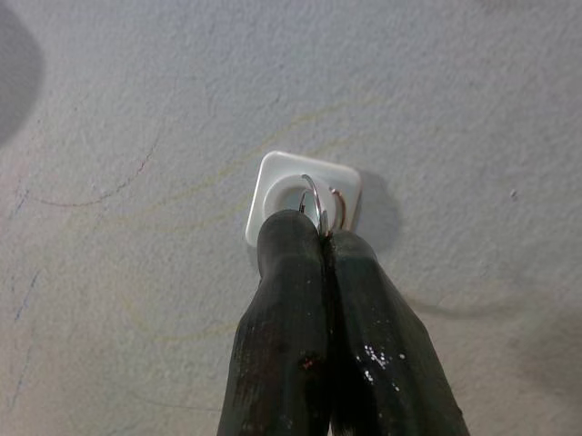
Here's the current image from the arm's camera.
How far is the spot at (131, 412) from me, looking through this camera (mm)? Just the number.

182

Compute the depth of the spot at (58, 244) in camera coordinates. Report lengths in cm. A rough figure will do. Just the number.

18

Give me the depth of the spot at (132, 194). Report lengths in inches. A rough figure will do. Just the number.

7

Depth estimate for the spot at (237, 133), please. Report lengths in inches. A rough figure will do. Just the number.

6

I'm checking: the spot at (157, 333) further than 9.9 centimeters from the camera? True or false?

True.

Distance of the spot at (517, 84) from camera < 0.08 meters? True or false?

False.

